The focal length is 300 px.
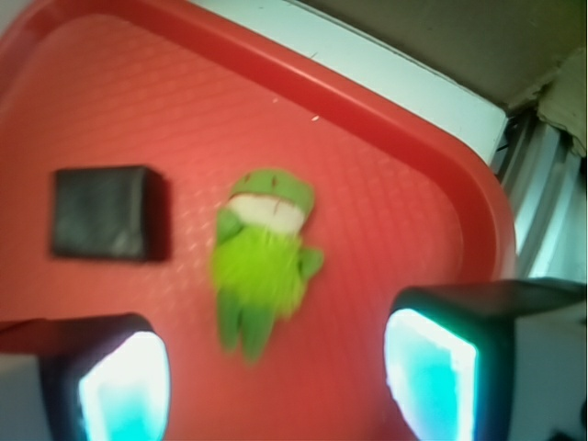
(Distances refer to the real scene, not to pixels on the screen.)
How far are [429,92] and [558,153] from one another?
7.6 cm

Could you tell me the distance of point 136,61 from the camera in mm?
157

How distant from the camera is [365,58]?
16.4 centimetres

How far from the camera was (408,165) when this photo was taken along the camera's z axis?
15.4 cm

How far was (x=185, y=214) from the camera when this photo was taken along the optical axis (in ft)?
0.486

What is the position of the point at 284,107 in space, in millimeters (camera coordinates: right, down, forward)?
(3, -61, 156)

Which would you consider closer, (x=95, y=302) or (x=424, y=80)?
(x=95, y=302)

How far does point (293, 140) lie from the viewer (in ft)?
0.506

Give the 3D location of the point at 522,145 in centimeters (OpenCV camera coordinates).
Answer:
(13.2, -4.3, 15.5)

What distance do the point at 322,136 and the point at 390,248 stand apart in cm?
6.6

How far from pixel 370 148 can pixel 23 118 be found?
187 mm

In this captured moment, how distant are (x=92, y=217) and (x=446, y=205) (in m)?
0.167

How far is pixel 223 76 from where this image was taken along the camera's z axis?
157 mm

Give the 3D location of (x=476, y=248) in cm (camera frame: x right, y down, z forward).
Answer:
(9.6, 1.1, 14.3)

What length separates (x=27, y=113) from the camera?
0.152 m

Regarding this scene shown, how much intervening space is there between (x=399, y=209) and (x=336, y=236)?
35 mm

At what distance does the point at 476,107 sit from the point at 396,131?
0.064m

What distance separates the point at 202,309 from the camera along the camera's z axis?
0.143m

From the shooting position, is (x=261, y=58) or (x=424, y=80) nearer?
(x=261, y=58)

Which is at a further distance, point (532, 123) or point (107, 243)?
point (532, 123)

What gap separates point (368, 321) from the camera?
14.5cm
